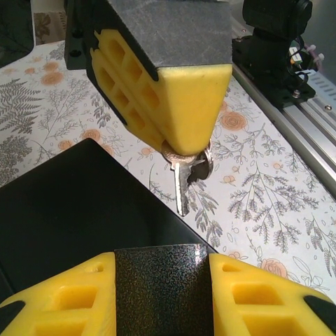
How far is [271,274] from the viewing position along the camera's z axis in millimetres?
75

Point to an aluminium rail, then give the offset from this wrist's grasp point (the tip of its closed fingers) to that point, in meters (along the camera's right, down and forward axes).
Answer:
[324, 140], offset (0.219, -0.073, 0.291)

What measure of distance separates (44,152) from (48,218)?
0.294 m

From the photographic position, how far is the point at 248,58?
18.79 inches

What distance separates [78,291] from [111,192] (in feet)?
0.203

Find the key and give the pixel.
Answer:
(182, 187)

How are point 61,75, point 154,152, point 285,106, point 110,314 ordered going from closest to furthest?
point 110,314
point 154,152
point 285,106
point 61,75

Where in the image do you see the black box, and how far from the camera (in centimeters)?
(52, 210), 12.0 centimeters

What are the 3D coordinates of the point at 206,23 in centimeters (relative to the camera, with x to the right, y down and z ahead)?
(1.6, -5.9, 11.2)

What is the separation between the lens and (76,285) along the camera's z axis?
0.232 feet

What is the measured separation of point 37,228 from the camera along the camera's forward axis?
115mm

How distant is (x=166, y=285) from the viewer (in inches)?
3.25

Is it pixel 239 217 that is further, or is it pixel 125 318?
pixel 239 217

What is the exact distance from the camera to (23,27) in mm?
117

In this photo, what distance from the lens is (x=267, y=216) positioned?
316 mm

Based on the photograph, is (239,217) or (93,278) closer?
(93,278)

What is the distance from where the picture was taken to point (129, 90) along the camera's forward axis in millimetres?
119

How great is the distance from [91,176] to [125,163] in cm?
23.3

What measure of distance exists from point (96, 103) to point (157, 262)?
1.308 feet

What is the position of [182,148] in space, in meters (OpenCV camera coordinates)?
(0.006, -0.008, 0.116)
